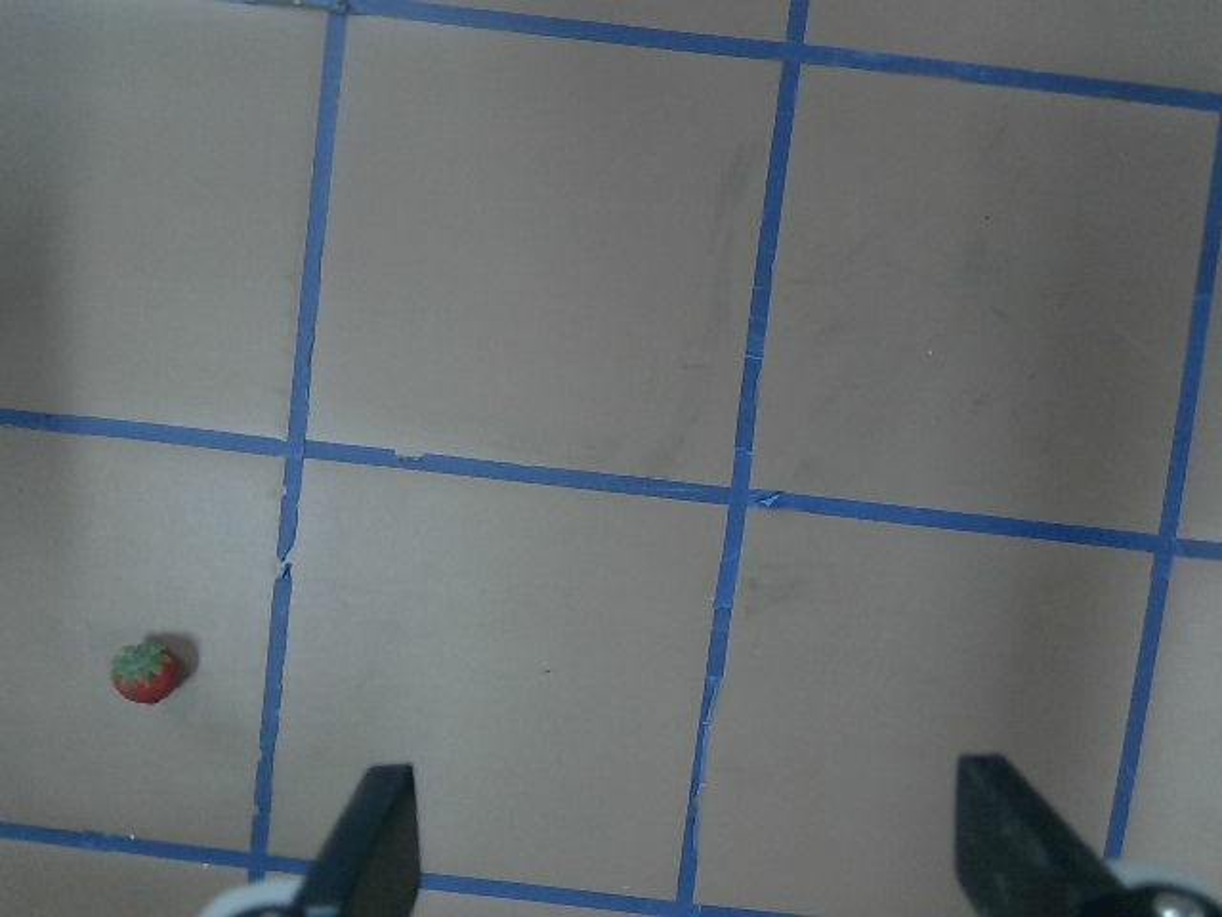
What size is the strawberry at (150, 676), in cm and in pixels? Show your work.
Actual size ≈ 3.5 cm
Edges: (120, 651), (170, 693)
Size in the image = √((170 − 120)² + (693 − 651)²) = 65 px
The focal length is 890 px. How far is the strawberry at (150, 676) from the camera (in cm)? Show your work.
Distance = focal length × actual size ÷ size in the image = 890 × 3.5 ÷ 65 = 47.9 cm
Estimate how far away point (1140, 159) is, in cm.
46.9
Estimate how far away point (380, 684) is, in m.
0.494
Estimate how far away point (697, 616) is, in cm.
49.0
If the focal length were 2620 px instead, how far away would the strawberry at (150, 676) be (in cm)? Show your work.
Distance = focal length × actual size ÷ size in the image = 2620 × 3.5 ÷ 65 = 141.1 cm
